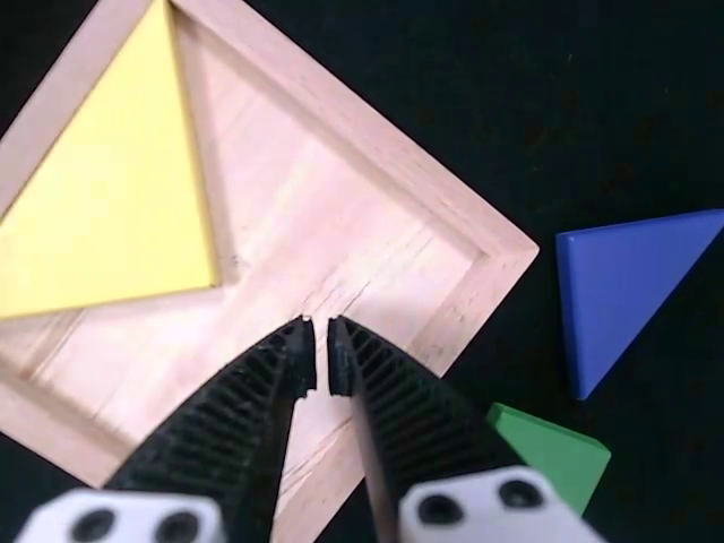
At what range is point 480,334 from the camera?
14.7 centimetres

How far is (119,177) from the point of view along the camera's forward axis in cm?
12.5

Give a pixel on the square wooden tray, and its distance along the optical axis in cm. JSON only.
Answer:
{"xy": [447, 198], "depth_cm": 13.6}

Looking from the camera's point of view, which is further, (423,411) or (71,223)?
(71,223)

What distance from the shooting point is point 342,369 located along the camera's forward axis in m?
0.117

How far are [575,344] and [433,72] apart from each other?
0.274ft

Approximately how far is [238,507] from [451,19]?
124mm

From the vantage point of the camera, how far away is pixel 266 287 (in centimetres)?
13.9

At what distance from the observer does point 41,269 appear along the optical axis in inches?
4.95

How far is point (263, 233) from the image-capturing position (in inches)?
5.38

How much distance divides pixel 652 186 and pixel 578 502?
9.2cm

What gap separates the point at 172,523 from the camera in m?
0.073

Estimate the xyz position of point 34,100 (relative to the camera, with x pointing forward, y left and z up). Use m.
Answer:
(0.122, 0.076, 0.039)

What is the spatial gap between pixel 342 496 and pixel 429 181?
0.293ft

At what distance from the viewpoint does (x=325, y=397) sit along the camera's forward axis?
0.144m

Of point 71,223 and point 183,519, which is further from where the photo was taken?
point 71,223

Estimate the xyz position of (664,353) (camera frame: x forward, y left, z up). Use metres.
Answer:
(0.153, -0.092, -0.027)
